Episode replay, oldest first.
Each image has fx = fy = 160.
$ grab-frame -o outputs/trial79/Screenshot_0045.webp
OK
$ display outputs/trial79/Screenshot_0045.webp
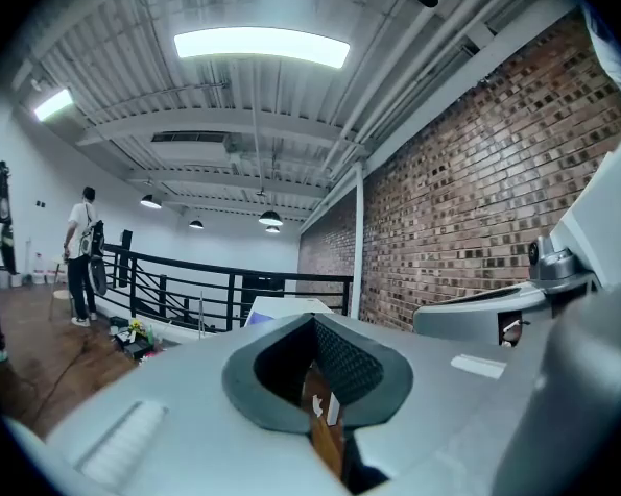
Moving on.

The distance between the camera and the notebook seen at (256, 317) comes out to 0.8 m.
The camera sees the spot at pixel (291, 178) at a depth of 3.5 m.
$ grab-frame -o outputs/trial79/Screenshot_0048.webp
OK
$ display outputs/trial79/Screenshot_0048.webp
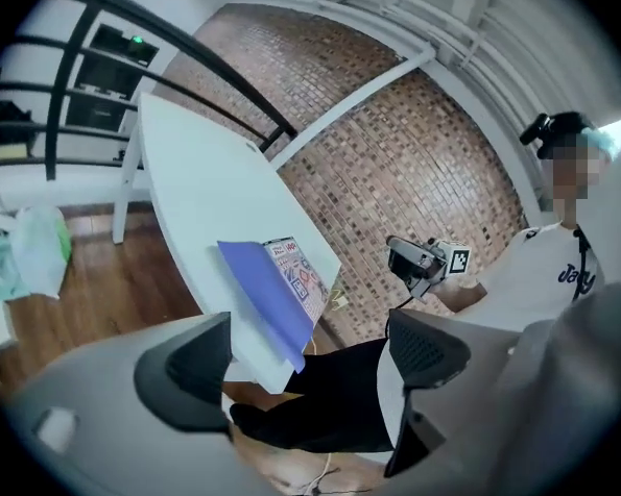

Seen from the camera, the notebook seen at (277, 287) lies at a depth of 0.3 m.
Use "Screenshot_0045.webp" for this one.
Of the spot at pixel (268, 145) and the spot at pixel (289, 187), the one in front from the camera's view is the spot at pixel (268, 145).
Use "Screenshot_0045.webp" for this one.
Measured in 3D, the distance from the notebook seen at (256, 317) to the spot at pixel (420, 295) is 1.2 m.
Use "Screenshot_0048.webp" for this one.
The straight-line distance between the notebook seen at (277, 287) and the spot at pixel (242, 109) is 2.1 m.
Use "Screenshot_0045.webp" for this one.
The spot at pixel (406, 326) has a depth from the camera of 1.2 m.
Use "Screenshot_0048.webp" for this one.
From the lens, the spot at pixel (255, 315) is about 0.2 m away.
